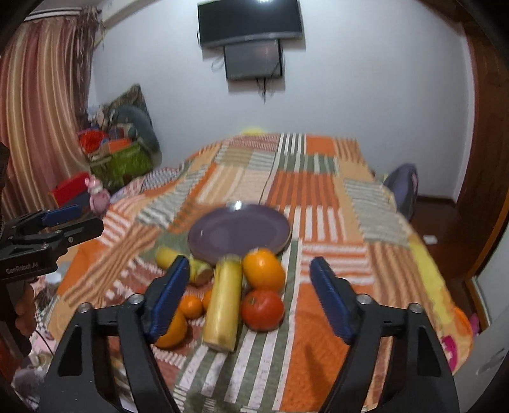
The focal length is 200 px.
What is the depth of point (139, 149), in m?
1.463
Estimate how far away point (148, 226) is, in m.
0.426
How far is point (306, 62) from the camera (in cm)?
102.9
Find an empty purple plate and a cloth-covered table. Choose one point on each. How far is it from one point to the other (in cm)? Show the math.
Empty purple plate: pixel (239, 231), depth ≈ 37.6 cm
Cloth-covered table: pixel (321, 197), depth ≈ 45.8 cm
Difference in the image plane ≈ 21.0 cm
Depth difference = 45.8 − 37.6 = 8.2 cm
Total distance = √(difference in the image plane² + depth difference²) = √(21.0² + 8.2²) = 22.5 cm
